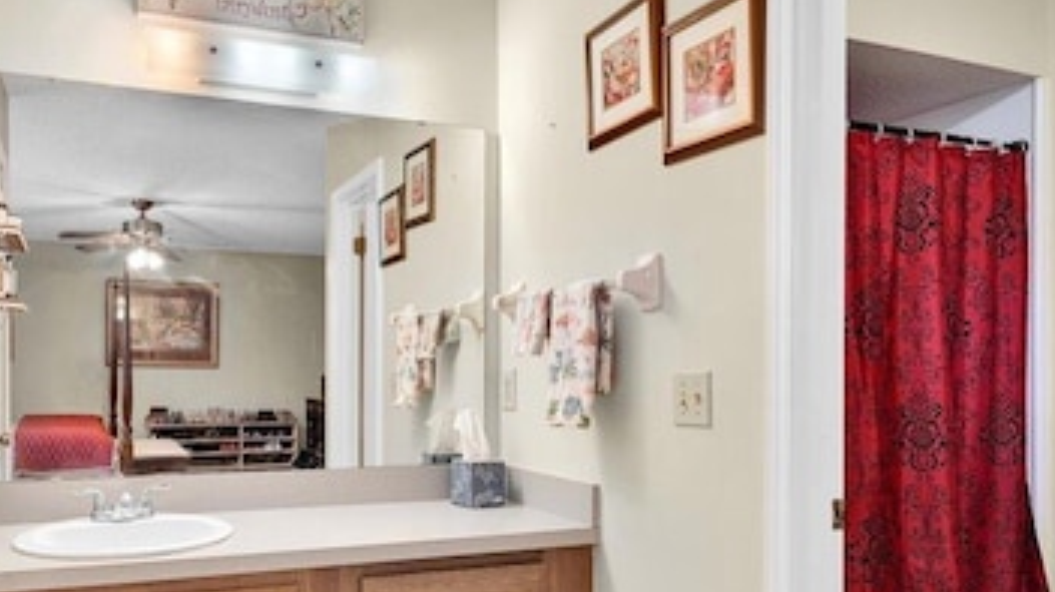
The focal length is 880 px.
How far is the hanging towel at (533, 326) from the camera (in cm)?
231.6
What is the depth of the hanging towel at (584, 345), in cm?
209.4
